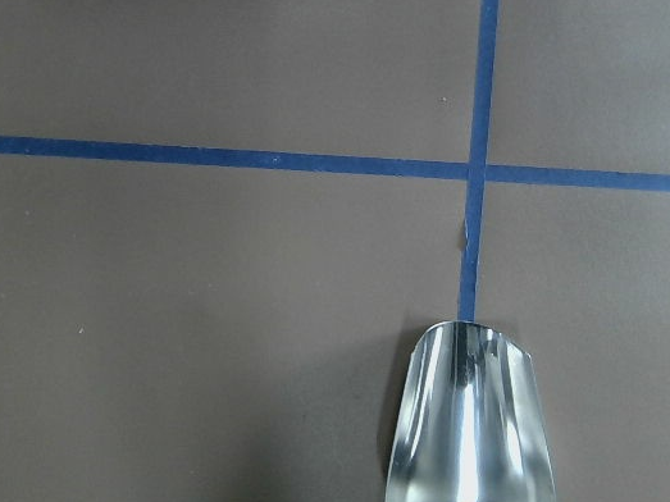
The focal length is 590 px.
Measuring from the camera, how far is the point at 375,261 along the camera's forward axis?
35.0 centimetres

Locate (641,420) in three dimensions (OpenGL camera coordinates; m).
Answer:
(0.189, -0.105, -0.364)

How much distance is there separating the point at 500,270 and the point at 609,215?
0.074 m

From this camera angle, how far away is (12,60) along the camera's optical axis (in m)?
0.333

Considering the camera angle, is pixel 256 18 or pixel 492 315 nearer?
pixel 256 18

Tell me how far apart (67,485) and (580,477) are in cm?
31.0

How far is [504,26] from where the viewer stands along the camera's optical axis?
0.338 m

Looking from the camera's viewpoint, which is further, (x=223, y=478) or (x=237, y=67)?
(x=223, y=478)

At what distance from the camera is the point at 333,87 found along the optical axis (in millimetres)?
339

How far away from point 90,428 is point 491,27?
13.06 inches

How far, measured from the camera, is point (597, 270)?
35.4 centimetres

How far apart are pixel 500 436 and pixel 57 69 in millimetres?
325

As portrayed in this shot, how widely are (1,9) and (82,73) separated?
0.056 metres

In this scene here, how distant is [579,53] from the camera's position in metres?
0.340

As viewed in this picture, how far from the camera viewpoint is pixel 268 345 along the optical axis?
0.354m

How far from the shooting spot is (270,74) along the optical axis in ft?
1.108

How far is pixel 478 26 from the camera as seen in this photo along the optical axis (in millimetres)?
337

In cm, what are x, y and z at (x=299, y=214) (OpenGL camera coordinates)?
(-2.1, 2.1, -34.7)

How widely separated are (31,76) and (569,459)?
1.278 feet

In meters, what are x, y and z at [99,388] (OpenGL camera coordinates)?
(-0.138, -0.080, -0.354)
